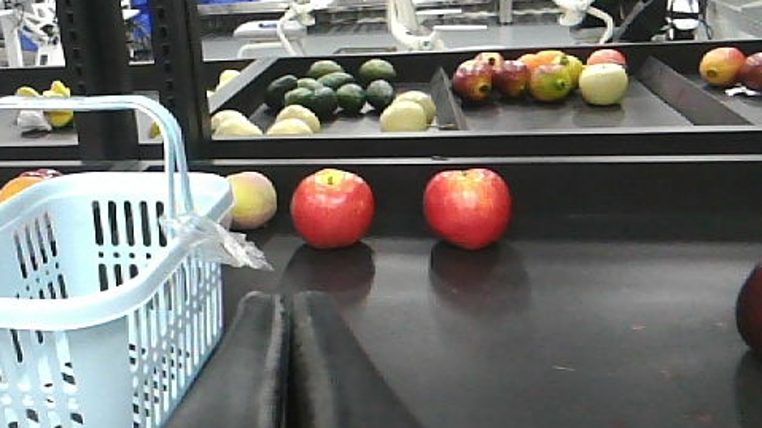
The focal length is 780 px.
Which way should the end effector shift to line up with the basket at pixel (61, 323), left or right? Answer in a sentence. The lateral correction needed for the basket at pixel (61, 323) is to the left.
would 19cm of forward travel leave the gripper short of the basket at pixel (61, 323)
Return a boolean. true
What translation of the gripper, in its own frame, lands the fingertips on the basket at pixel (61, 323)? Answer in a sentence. The hand-frame displacement from the fingertips to the basket at pixel (61, 323) is 13.3cm to the left, 19.7cm down and 31.4cm forward.
